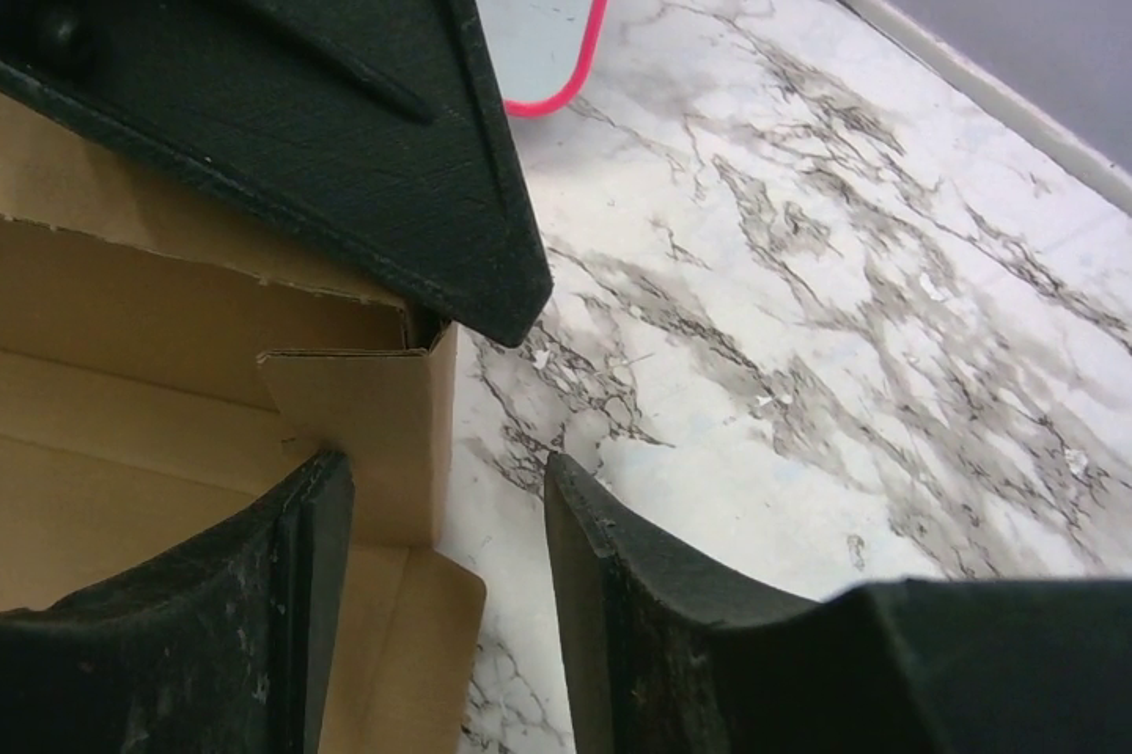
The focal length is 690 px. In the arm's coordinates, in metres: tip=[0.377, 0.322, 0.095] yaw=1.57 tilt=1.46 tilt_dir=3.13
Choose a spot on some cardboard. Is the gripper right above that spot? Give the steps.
Cardboard: at (110, 354)
Going straight down, the gripper lands at: (445, 467)
Offset right in the image ≈ -0.096 m
Offset up in the image ≈ 0.048 m
Image right, in the arm's axes = (cos(yaw), sin(yaw)) = (cos(1.57), sin(1.57)) = (0.001, 1.000)
Image up, in the arm's axes = (-sin(yaw), cos(yaw)) = (-1.000, 0.001)
Move = offset right × image right + offset up × image up = -0.096 × (0.001, 1.000) + 0.048 × (-1.000, 0.001) = (-0.048, -0.096) m
Goal = tip + move = (0.377, 0.322) + (-0.048, -0.096) = (0.329, 0.226) m
Length of the move = √((-0.048)² + (-0.096)²) = 0.107 m
Lined up (within 0.02 m)? 0.107 ≥ 0.02, so no
